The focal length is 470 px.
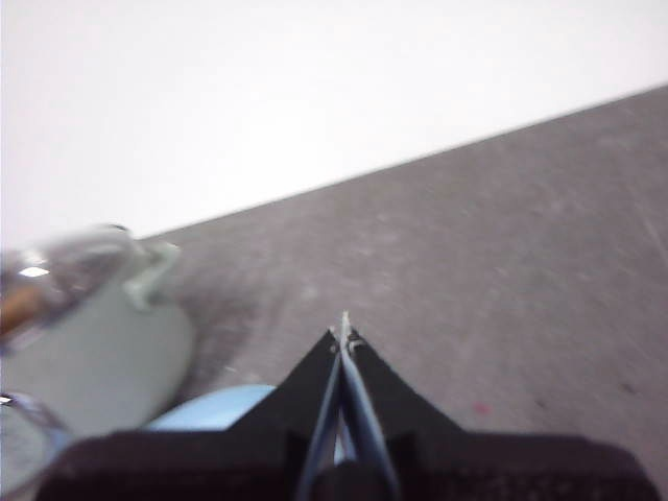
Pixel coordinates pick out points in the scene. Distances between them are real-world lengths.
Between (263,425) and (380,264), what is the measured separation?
1.484ft

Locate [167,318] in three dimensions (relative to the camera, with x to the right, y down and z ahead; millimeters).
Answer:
(-154, 62, 415)

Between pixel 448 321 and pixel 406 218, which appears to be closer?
pixel 448 321

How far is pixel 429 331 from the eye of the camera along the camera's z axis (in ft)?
1.31

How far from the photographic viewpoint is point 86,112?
31.20 inches

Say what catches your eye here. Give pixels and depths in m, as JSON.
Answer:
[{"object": "plate", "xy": [214, 408], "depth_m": 0.374}]

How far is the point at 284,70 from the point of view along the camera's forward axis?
28.65 inches

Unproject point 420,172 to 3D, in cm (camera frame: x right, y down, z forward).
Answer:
(12.2, -12.0, 73.8)

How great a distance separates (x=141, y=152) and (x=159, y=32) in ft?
0.68

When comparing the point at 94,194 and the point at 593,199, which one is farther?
the point at 94,194

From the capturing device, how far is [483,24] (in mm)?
668

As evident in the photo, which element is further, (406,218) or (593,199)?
(406,218)

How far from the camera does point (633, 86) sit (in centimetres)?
69.1

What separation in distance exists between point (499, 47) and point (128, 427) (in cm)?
66.1

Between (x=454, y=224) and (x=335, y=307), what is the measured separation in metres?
0.18

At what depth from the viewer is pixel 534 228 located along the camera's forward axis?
0.49 meters

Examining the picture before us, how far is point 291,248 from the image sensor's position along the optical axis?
64.7 centimetres

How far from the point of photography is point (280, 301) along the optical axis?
0.53 m
